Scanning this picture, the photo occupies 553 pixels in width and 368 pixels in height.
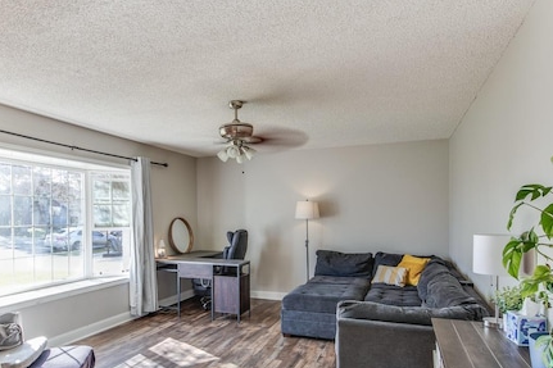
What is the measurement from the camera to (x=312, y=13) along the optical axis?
2057mm

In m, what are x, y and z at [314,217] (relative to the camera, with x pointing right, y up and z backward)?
(0.55, -0.51, -5.50)

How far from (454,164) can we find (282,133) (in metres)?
2.19

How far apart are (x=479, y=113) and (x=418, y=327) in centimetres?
214

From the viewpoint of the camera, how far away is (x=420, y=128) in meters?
4.79

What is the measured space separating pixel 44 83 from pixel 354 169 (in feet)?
13.9

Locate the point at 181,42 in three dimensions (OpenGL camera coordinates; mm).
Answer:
(-587, 848, -2278)

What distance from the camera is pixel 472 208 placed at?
358 centimetres

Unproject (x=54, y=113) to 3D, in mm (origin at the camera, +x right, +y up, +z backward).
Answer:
(-2263, 711, -3619)

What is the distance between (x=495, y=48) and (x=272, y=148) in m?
3.53

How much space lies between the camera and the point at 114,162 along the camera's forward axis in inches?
182

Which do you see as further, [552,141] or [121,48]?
[121,48]

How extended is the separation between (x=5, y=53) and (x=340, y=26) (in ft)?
6.84

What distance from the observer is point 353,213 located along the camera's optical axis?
18.8 ft

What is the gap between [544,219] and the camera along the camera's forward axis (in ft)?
3.88

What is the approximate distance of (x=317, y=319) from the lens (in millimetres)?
4034

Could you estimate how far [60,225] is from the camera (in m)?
4.04

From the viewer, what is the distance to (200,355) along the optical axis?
3.50 meters

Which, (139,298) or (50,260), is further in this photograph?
(139,298)

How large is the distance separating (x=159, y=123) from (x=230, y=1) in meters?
2.51

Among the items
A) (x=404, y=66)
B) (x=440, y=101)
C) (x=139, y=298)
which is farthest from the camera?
(x=139, y=298)

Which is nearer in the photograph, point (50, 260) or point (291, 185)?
point (50, 260)

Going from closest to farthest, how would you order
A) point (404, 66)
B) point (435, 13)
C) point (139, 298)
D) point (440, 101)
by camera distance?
1. point (435, 13)
2. point (404, 66)
3. point (440, 101)
4. point (139, 298)
